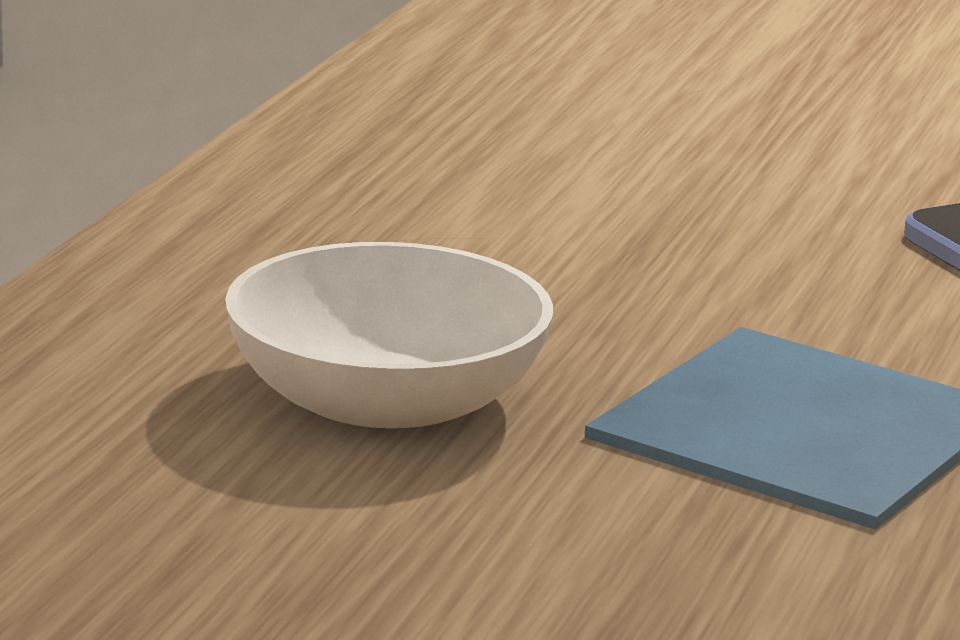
How far is the tile near <794, 426> from where the picture was taken in cm? Just the number. -> 78.7
Please determine how far apart the bowl near <388, 326> and the tile near <794, 426> are. I need it in cm. Just the number. -> 12.4
Range to point <774, 359> in cm? Just the number. -> 83.0
Give the depth of the bowl near <388, 326> relative to the camera. I need it in cm. Just the number. -> 82.8
If I drew a straight line from point <619, 590> to point <922, 244>, how long would it be in cm? Just the number. -> 26.3
Could you check if point <285, 55> is closer to the camera than 720 centimeters? (yes/no) -> Yes
how far is it point <285, 55> to point <63, 537>
I need it in cm. Just the number. -> 292.0
